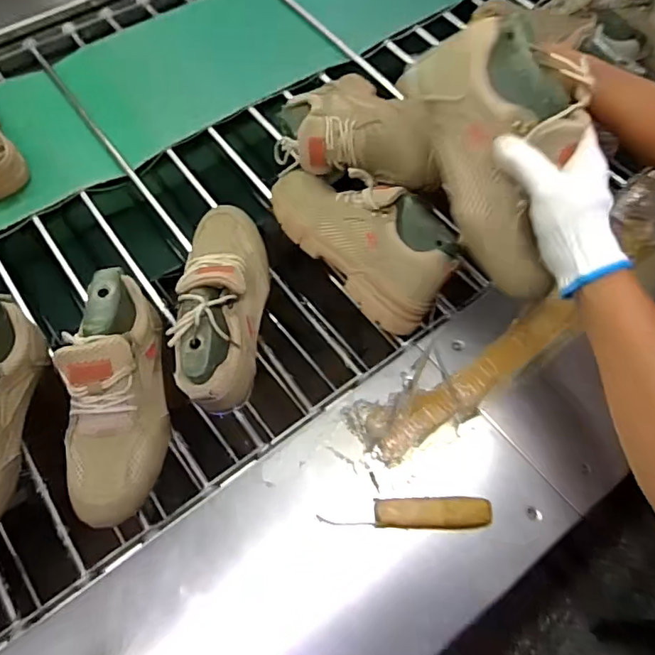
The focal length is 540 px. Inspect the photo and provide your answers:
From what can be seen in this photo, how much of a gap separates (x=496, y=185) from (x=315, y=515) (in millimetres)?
356

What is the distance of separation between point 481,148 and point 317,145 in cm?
25.0

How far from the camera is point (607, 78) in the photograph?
0.632 m

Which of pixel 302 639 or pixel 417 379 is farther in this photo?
pixel 417 379

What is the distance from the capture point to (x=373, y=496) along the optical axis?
0.532 metres

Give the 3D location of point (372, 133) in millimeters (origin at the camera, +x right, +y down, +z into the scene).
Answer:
(54, -232, 654)

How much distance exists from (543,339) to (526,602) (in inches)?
32.03

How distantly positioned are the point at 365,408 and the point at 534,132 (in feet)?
1.014

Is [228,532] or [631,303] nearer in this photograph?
[631,303]

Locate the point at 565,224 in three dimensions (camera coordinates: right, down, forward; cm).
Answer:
(20.3, -8.8, 47.0)

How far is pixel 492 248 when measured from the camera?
20.74 inches

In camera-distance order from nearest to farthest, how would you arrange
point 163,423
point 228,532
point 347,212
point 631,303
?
1. point 631,303
2. point 228,532
3. point 163,423
4. point 347,212

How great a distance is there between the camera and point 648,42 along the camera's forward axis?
838 millimetres

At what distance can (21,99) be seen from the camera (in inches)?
32.82

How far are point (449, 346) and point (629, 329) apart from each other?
0.201 meters

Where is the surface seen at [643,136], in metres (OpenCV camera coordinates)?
(0.357, -0.215, 0.625)

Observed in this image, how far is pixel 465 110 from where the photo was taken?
492 mm

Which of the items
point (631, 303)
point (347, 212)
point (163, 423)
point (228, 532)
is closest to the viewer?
point (631, 303)

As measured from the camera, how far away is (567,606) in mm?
1182

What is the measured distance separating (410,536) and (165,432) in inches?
10.64

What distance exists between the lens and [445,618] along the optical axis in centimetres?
48.2

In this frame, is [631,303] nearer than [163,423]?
Yes

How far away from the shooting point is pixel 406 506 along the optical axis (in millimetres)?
523
